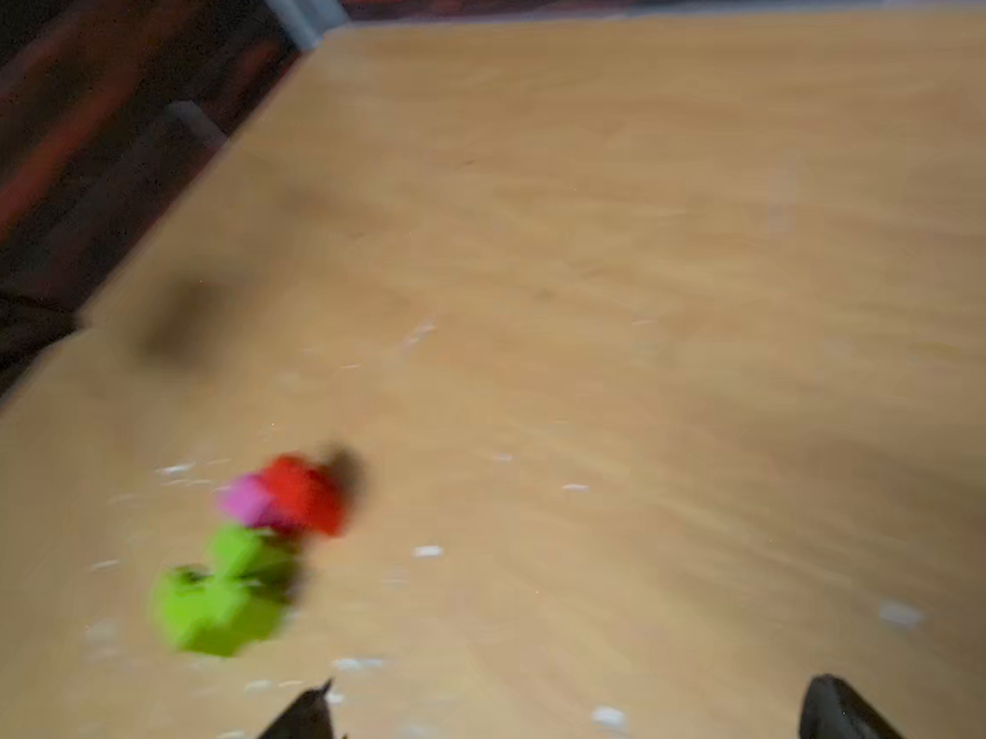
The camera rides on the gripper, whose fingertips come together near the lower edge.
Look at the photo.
**lateral offset of the pink studded plastic brick @ (246, 503) from the gripper fingers? I need it in centimeters. Round it.**
left by 17

**Robot self-check: advance 40 centimetres in gripper direction; still short of the pink studded plastic brick @ (246, 503)?**
No

